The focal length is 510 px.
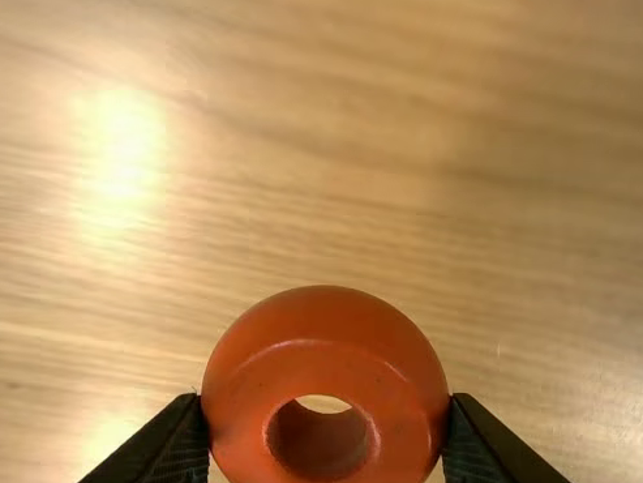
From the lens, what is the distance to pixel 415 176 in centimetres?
17.0

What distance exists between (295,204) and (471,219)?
61 millimetres

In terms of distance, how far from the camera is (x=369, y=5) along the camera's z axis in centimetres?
15.2

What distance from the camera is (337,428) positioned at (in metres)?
0.103

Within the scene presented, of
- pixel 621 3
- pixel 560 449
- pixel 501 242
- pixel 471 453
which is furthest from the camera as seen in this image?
pixel 560 449

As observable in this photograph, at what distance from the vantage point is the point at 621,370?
189mm

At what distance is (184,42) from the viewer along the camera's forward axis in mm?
162

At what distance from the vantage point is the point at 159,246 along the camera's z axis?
0.620 ft

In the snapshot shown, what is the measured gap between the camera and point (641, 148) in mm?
160

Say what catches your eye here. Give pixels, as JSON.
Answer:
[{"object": "orange ring", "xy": [326, 334]}]

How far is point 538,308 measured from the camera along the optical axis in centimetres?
18.3

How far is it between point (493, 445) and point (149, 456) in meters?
0.048

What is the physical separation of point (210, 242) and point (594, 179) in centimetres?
13.4

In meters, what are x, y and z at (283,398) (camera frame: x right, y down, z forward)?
(-0.006, 0.026, 0.085)

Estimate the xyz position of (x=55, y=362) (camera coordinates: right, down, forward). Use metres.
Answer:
(-0.113, 0.051, 0.214)

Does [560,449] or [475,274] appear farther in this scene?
[560,449]

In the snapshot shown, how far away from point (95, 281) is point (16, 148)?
0.056 meters

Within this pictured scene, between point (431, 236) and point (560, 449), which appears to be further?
point (560, 449)
